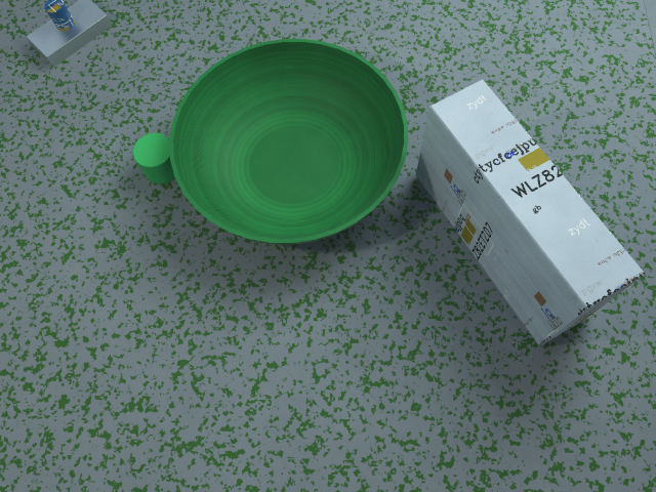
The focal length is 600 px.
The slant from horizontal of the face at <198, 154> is 50°.
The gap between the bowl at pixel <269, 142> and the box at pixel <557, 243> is 1.0 cm.
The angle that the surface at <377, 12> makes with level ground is 0°.
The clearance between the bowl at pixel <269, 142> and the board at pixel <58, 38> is 14.3 cm.
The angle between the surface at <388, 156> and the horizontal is 54°.
